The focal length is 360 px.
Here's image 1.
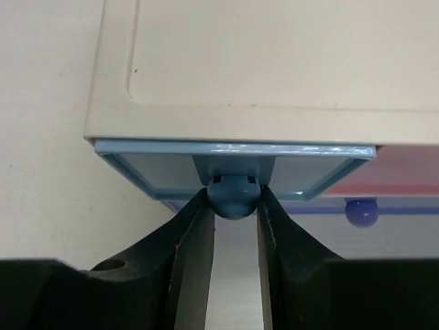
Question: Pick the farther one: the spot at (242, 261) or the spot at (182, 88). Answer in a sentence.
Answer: It would be the spot at (242, 261).

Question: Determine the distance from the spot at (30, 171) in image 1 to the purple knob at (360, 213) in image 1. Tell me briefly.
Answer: About 22.2 cm apart.

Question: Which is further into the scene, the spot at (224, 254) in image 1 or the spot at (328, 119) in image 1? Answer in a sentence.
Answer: The spot at (224, 254) in image 1 lies farther out.

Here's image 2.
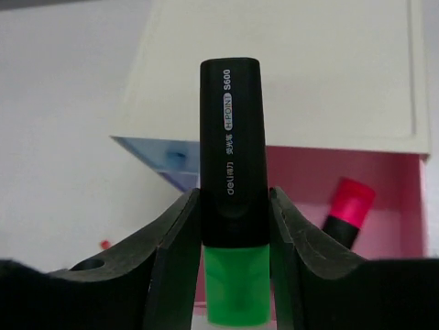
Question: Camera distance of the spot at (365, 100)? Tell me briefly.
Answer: Roughly 24.0 cm from the viewpoint.

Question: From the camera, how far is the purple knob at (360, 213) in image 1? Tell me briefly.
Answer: Approximately 22.7 cm.

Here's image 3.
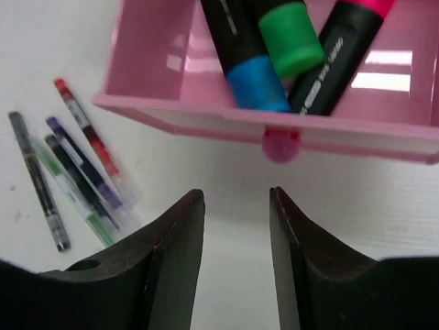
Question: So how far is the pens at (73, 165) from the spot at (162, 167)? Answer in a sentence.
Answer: It's about 8.2 cm.

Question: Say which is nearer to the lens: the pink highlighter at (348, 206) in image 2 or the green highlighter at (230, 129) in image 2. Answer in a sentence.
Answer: The green highlighter is nearer the lens.

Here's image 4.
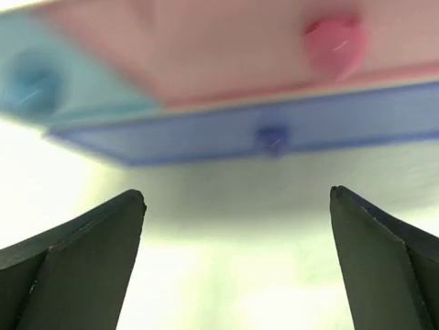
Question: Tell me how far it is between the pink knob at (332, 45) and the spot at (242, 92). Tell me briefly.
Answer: Straight line: 4.3 cm.

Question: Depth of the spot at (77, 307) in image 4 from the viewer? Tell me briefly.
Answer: Somewhere near 9.9 cm.

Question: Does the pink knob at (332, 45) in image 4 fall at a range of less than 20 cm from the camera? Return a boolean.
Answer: true

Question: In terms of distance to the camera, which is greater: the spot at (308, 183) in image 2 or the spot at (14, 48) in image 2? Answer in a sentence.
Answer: It would be the spot at (14, 48) in image 2.

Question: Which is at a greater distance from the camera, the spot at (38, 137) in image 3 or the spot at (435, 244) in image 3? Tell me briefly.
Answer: The spot at (38, 137) in image 3, I'd say.

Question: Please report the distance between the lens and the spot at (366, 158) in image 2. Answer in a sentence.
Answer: I'd say 29.7 cm.

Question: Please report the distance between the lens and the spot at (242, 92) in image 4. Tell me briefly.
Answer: Maybe 12.8 cm.

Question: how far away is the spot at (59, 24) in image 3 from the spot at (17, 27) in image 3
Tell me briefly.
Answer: roughly 5.0 cm

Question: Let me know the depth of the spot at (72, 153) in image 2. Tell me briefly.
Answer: About 49.1 cm.

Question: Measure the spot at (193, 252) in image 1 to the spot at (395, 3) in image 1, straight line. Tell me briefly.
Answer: Just about 9.4 cm.

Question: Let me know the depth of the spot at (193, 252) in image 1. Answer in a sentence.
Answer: I'd estimate 10.2 cm.

